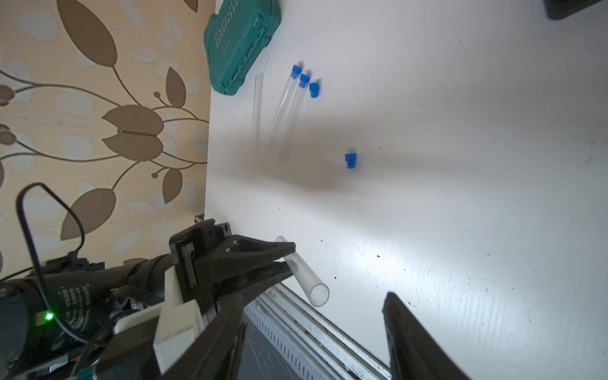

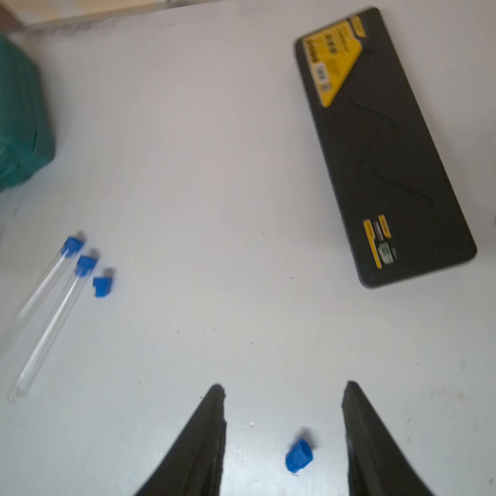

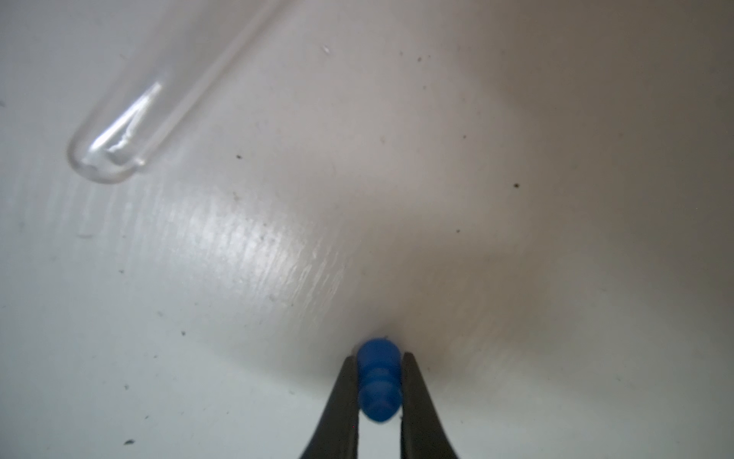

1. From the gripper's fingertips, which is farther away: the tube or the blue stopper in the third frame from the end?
the tube
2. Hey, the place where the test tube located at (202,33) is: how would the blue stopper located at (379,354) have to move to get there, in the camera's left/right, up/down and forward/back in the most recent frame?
left by 0.048 meters / up by 0.091 meters / back by 0.023 meters
